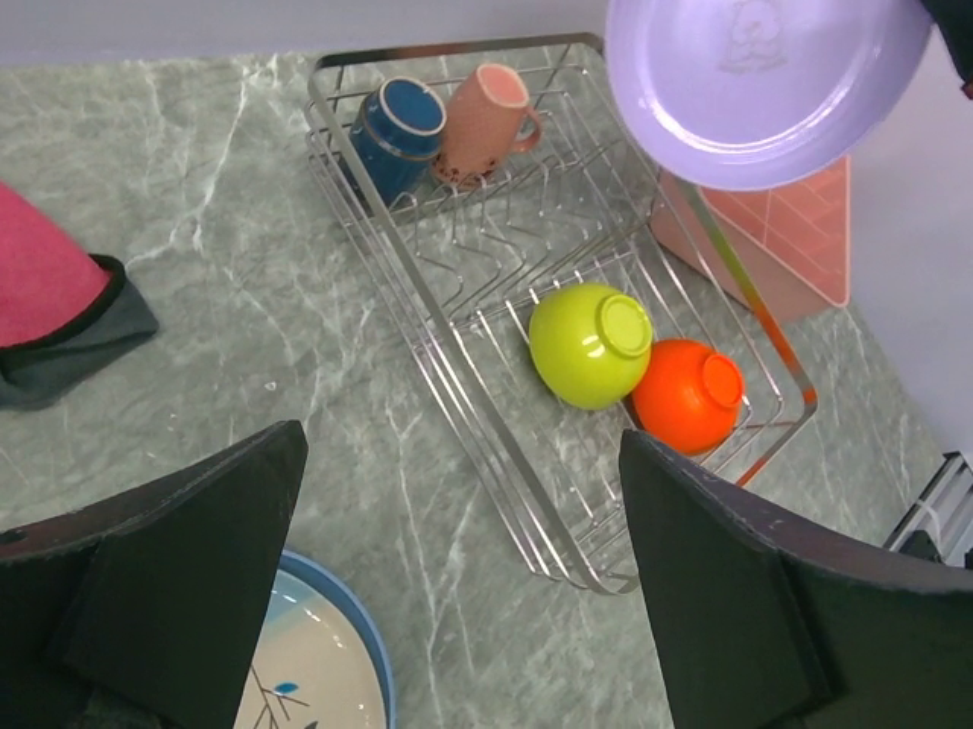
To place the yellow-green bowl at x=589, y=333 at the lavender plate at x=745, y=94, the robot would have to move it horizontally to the right in the image.
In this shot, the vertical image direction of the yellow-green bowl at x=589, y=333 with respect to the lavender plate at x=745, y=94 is down.
